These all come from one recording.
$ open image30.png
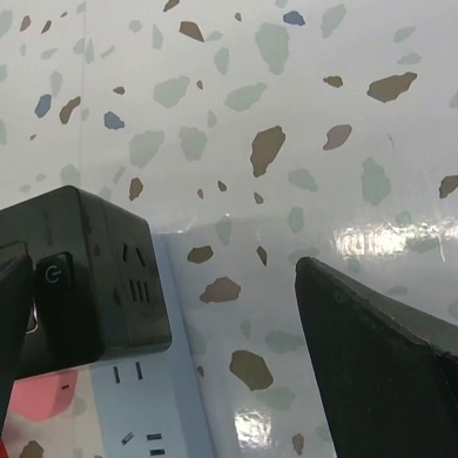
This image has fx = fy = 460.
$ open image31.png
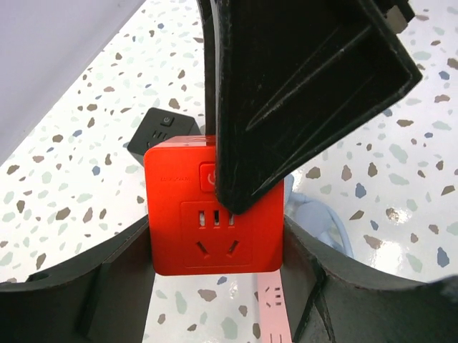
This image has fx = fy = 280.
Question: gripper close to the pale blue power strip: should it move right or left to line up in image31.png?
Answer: Right.

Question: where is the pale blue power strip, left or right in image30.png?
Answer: Left.

